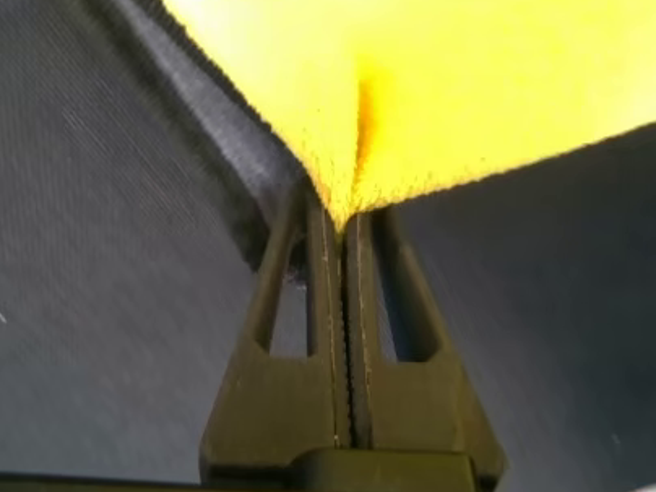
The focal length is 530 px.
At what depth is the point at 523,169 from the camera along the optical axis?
154 mm

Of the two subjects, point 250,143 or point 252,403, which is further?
point 250,143

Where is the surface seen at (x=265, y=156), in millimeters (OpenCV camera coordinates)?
(-18, -25, 144)

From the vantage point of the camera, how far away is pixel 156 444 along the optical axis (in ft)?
0.67

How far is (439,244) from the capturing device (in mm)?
164

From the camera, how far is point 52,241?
154 mm

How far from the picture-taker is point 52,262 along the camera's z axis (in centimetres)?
15.8

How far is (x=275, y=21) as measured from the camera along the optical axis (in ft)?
0.41

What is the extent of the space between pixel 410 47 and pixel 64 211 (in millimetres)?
107

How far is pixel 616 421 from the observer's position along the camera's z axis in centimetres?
21.0

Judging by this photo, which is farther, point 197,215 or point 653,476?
point 653,476

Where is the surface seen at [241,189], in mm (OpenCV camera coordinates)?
(-25, -16, 149)

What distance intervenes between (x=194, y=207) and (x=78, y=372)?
3.23 inches

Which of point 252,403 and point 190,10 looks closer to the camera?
point 252,403

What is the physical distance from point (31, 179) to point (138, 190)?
0.03m

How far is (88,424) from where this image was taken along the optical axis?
0.644 ft

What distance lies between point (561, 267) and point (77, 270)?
0.15m

